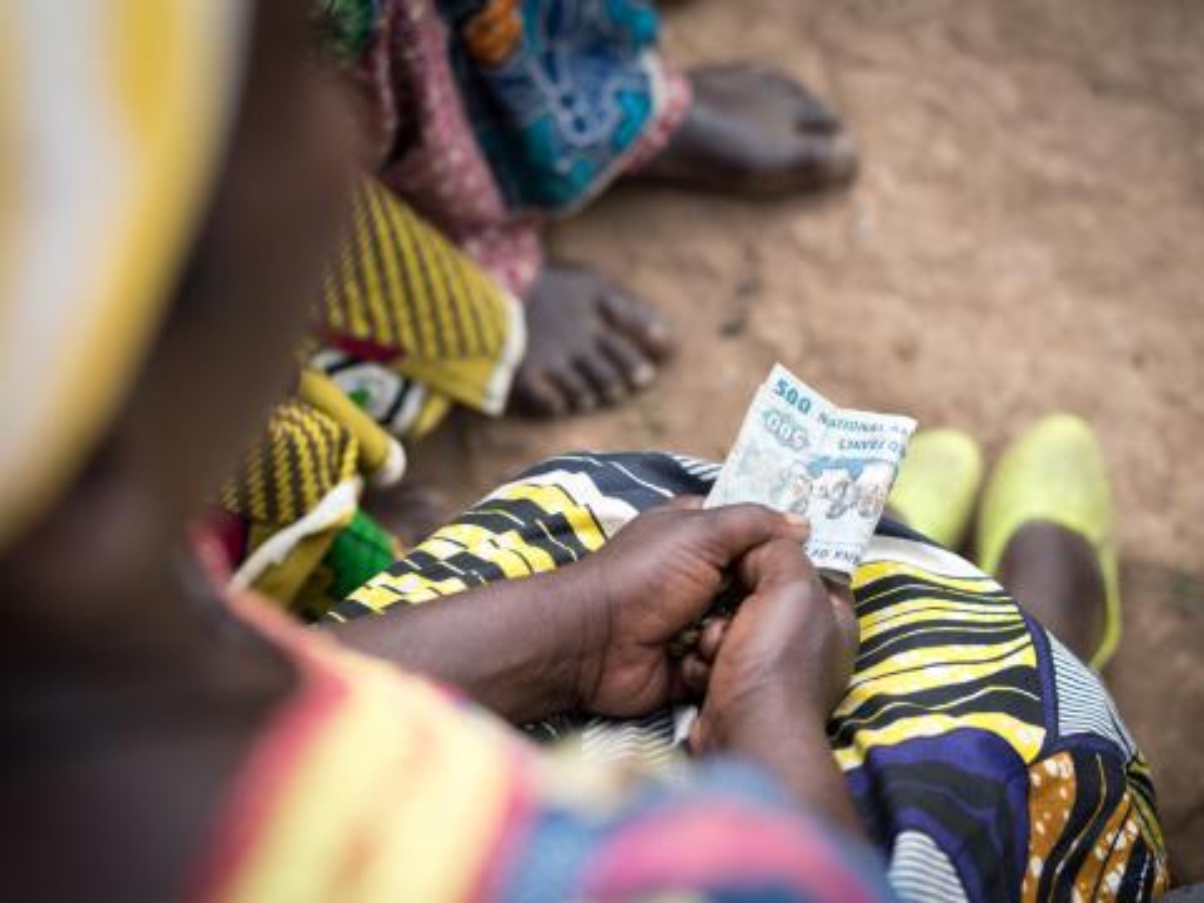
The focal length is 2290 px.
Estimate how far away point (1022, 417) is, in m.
1.782
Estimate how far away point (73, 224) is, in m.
0.812
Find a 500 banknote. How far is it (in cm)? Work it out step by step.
Location: (816, 467)
Edge pixels: (751, 405), (876, 525)
Span in pixels = √((876 − 751)² + (525 − 405)²) = 173 px
Real span ≈ 10.1 cm
Distance = focal length × real span / span in pixels = 2290 × 10.1 / 173 = 133.7 cm
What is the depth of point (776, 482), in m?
1.336
